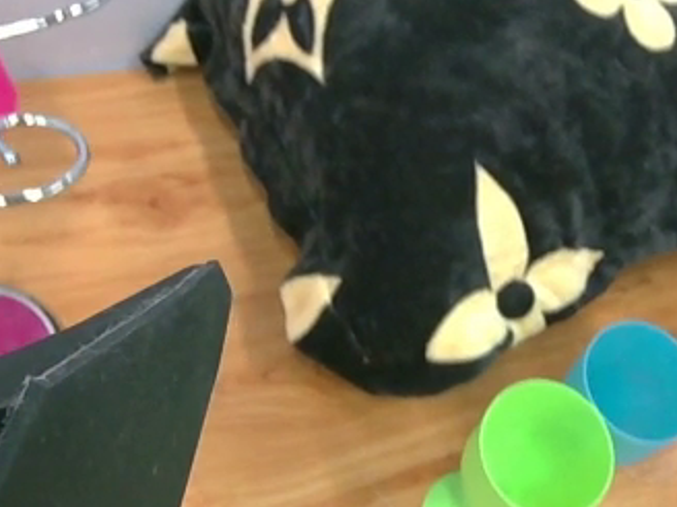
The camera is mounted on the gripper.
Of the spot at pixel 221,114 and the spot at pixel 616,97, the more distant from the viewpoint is the spot at pixel 221,114.
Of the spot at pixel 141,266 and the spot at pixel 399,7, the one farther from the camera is the spot at pixel 141,266.
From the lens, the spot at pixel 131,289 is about 67 cm away.
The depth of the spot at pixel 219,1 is 69 cm.
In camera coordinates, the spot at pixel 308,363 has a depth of 65 cm.
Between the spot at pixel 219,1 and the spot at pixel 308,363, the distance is 31 cm.
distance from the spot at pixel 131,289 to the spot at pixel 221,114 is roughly 20 cm
